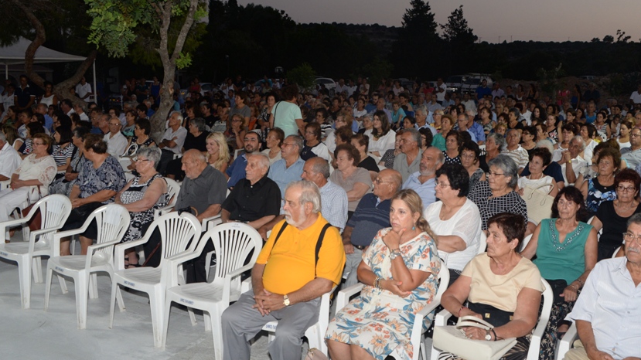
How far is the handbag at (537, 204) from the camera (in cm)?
450.3
